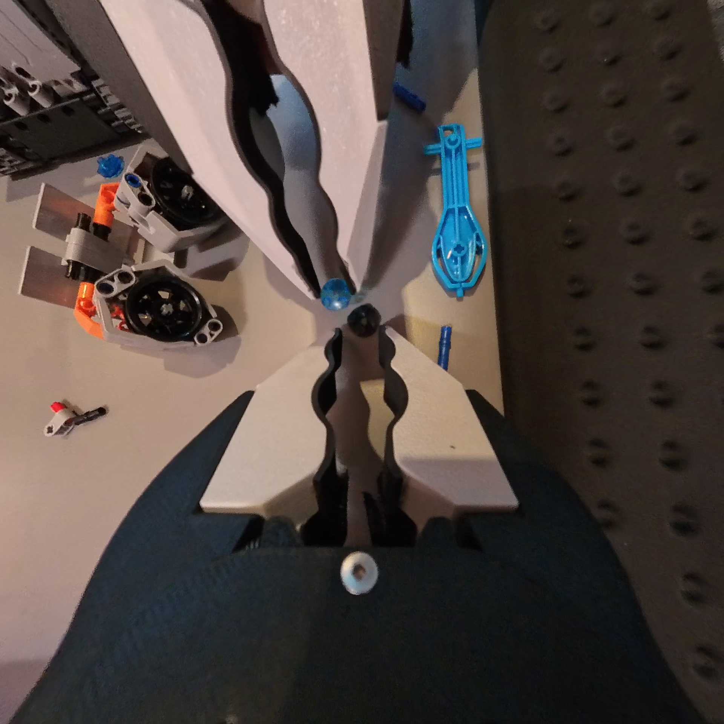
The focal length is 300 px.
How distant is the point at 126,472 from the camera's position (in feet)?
0.547

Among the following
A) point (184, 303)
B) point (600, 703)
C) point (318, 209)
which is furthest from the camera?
point (318, 209)

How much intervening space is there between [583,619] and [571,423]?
0.294 feet

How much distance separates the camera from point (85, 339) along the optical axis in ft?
0.606

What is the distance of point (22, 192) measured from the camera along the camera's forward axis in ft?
0.698

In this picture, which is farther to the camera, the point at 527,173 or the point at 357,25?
the point at 527,173

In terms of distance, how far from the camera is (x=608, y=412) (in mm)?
116

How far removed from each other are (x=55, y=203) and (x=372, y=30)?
0.541 ft

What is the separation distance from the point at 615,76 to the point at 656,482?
173mm

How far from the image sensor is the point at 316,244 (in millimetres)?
170

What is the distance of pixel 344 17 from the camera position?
7.7 centimetres

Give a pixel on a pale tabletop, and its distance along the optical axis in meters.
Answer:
[234, 371], 0.166 meters

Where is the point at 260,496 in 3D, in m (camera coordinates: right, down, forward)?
(-0.021, 0.029, 0.064)

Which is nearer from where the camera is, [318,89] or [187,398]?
[318,89]

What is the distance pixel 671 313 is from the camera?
117mm

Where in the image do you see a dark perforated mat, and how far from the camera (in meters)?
(607,274), 0.123 meters

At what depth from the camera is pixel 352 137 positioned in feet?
0.307

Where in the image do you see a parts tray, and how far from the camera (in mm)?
(603, 302), 122 mm

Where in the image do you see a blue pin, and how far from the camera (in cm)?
[444, 347], 14.4 cm

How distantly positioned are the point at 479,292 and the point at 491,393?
0.050 m

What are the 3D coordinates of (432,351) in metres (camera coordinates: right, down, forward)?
(0.035, -0.005, 0.151)
